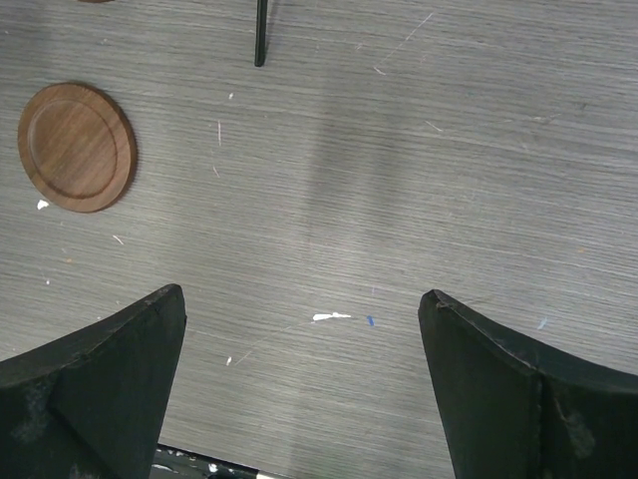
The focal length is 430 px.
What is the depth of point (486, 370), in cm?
9.4
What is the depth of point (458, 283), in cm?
29.0
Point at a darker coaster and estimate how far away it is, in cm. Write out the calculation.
Pixel: (76, 134)
Edges: (43, 90), (111, 204)
Size in the image = √((111 - 43)² + (204 - 90)²) = 133 px
Real size ≈ 8.9 cm
Distance from the camera = focal length · real size / size in the image = 430 · 8.9 / 133 = 28.8 cm
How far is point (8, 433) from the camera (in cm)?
6.3
